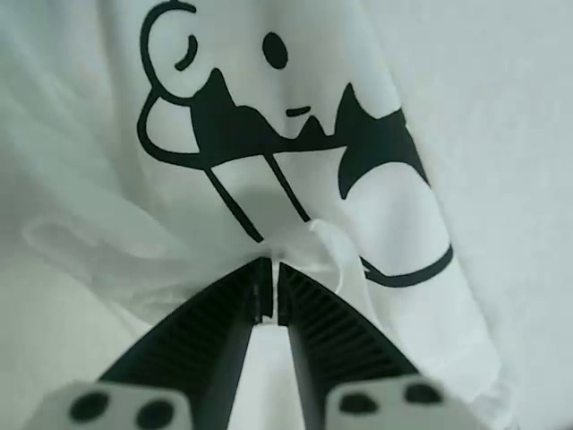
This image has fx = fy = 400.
- How far is the spot at [267, 133] from where the picture was taken?
- roughly 132mm
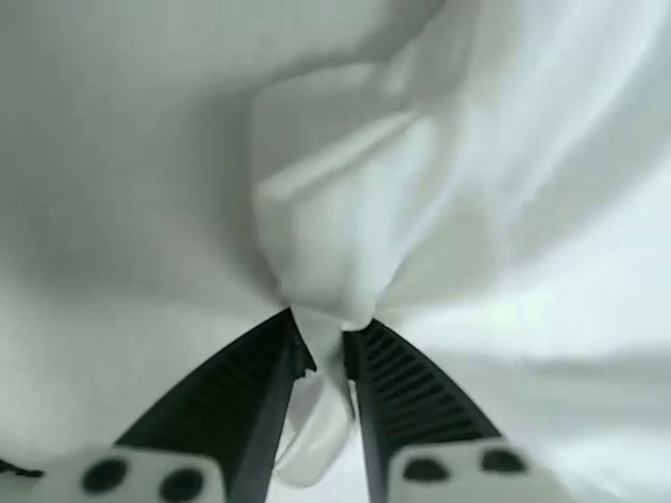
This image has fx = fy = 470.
- How far is the spot at [177, 347] from where the picture was taken?
- roughly 122mm
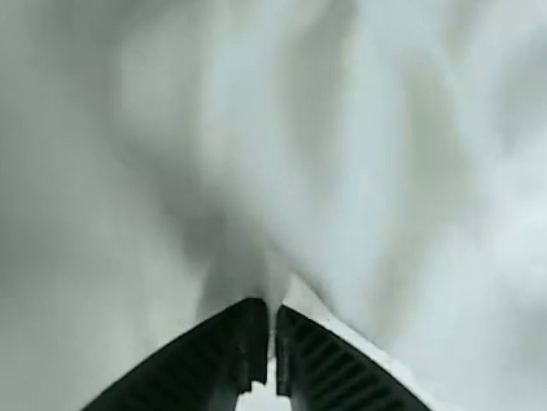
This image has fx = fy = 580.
- How far is the spot at [354, 71] from where the picture was taken?
- roughly 113mm
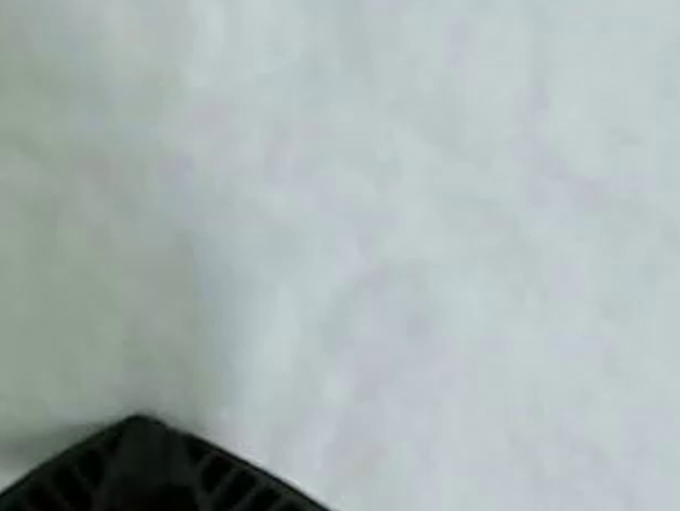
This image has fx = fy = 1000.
- How far is the spot at [14, 96] from where the picture was taken?
- roughly 121mm
